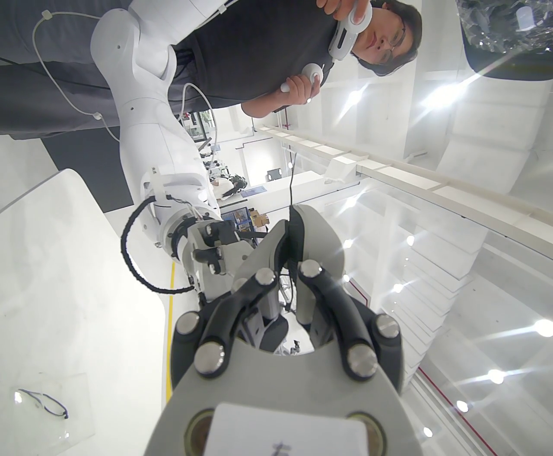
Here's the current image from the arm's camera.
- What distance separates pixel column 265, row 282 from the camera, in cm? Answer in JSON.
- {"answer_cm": 8.7}
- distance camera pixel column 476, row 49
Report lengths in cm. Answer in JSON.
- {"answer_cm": 28.8}
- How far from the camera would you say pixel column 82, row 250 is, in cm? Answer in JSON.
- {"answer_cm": 44.4}
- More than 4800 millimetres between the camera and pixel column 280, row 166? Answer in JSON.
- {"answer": true}
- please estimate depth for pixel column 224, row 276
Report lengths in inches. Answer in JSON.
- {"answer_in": 7.3}
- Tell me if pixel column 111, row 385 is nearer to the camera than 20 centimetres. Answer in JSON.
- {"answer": false}
